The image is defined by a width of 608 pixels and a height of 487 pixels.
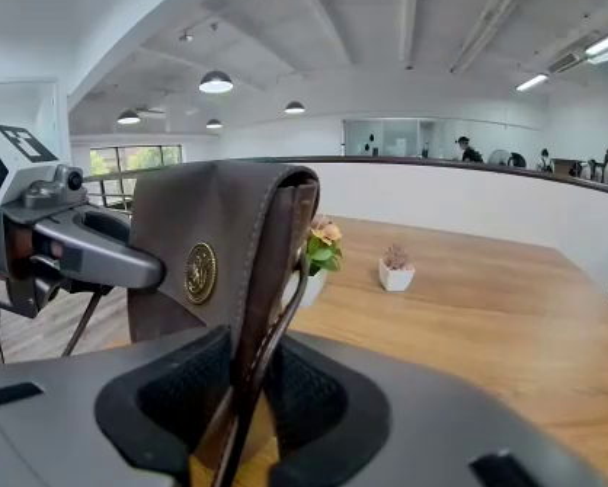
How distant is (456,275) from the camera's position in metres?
0.49

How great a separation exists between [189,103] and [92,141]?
8.825 feet

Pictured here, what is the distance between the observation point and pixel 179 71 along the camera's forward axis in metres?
3.21

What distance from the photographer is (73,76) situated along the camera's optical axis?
1275 mm

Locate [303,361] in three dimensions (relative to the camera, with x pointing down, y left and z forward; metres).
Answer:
(0.044, -0.001, 0.080)

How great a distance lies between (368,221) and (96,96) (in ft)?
19.68

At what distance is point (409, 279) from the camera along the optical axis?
411 millimetres

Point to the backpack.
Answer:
(216, 252)

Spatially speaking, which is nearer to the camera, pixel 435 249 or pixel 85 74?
pixel 435 249

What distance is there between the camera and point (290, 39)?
3141mm

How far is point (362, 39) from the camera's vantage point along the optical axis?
3308 millimetres

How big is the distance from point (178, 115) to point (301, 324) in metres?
6.28

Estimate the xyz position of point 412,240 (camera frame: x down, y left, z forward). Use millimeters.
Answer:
(-5, -341, 684)

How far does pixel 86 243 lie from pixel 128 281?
0.05m

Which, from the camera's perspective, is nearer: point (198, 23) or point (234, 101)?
point (198, 23)

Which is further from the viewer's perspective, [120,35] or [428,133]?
[428,133]

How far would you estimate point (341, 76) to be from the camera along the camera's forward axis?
456.0 centimetres

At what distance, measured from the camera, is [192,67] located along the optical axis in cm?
319.2
